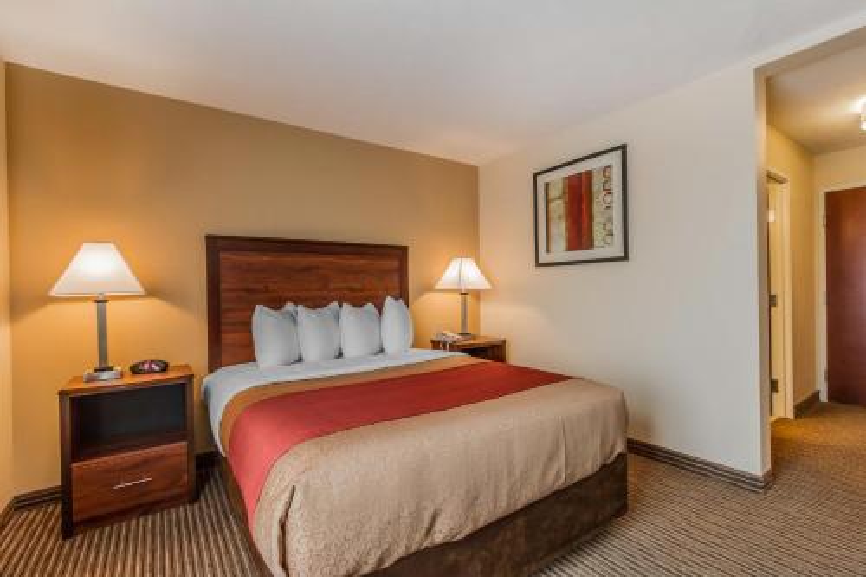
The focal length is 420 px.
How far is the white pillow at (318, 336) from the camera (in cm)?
281.4
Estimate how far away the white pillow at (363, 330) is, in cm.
299.0
